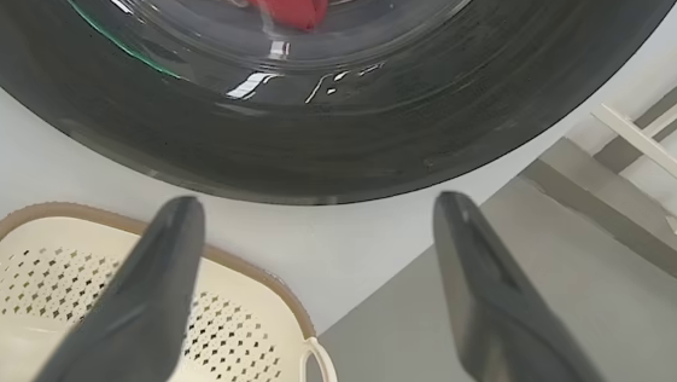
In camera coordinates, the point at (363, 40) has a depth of 41.6 centimeters.
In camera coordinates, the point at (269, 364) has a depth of 57.0 centimeters.
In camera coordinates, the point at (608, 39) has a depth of 35.6 centimeters.
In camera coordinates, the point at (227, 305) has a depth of 57.7 centimeters.
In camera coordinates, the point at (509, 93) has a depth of 38.7 centimeters.
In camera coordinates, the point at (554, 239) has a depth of 134.5 centimeters.
